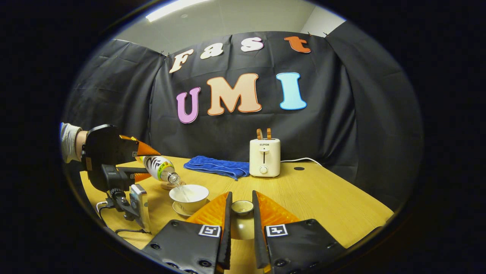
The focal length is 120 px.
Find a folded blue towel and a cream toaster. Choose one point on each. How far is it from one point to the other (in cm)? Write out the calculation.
Folded blue towel: pixel (216, 167), depth ~ 55.9 cm
Cream toaster: pixel (264, 158), depth ~ 47.7 cm
Difference across the image ~ 22.6 cm
Depth difference = 55.9 - 47.7 = 8.2 cm
Distance = sqrt(difference across the image**2 + depth difference**2) = sqrt(22.6**2 + 8.2**2) = 24.0 cm
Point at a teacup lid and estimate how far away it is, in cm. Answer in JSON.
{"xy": [242, 208], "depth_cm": 11.3}
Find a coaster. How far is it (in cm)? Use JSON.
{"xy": [166, 186], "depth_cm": 33.9}
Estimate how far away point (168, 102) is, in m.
1.029
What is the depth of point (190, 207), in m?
0.198
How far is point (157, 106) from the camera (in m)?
1.027
